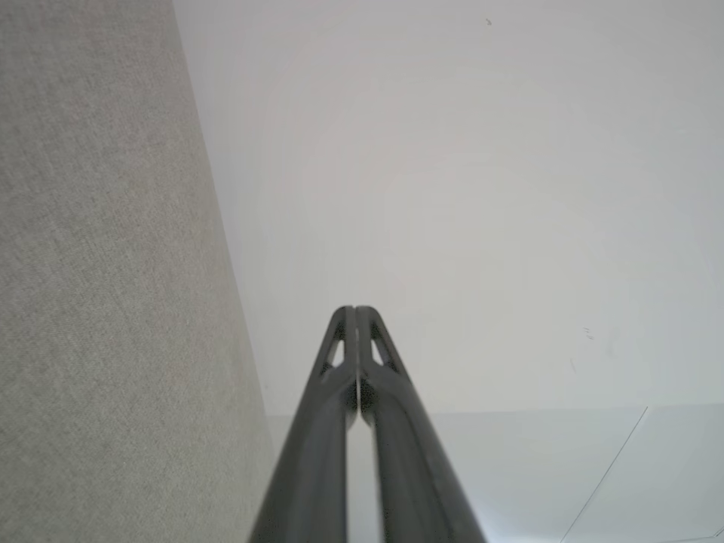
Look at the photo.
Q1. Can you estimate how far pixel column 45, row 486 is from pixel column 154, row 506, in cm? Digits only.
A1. 10.4

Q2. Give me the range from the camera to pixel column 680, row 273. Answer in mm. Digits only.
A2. 562

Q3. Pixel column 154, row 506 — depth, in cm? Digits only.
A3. 25.0

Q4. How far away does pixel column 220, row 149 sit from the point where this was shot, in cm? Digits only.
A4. 51.0

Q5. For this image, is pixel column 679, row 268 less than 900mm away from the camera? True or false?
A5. True.

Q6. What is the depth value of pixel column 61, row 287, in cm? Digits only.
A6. 17.2

